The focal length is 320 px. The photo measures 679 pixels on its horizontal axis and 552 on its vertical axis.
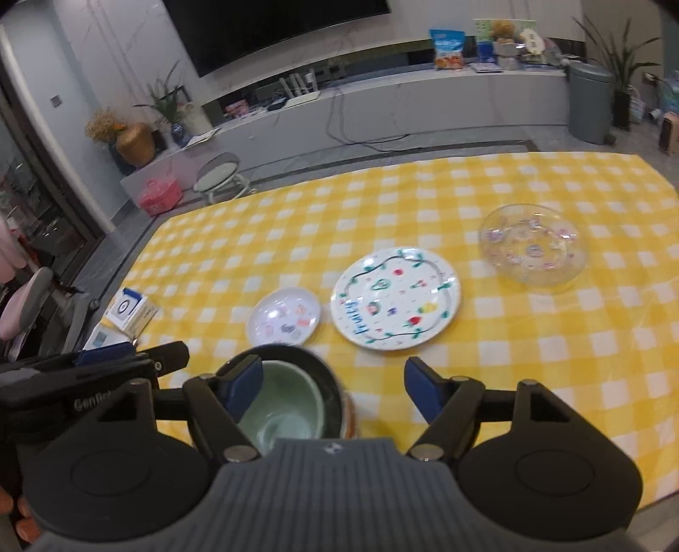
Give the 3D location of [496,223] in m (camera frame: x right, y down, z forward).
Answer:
(0.217, -0.083, 0.382)

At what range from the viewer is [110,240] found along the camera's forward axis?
2.071 metres

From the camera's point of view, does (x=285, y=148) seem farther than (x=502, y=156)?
Yes

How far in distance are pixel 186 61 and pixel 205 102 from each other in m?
0.347

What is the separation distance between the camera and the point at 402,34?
52.14 inches

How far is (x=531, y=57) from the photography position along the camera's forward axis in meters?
1.138

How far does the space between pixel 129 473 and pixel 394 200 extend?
0.500m

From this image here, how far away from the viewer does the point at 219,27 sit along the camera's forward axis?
4.243 ft

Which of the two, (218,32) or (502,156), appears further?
(218,32)

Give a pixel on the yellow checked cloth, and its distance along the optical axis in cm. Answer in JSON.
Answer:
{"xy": [531, 340], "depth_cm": 27.3}

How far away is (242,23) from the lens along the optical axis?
1280 millimetres

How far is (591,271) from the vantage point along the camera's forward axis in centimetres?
29.2

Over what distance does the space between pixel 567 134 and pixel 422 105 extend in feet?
2.676

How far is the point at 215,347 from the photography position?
1.306 feet

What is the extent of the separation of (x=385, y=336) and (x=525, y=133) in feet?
5.244

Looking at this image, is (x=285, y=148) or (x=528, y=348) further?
(x=285, y=148)

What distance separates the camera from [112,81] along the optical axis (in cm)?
160.0

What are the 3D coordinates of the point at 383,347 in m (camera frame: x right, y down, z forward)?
(0.049, 0.061, 0.312)
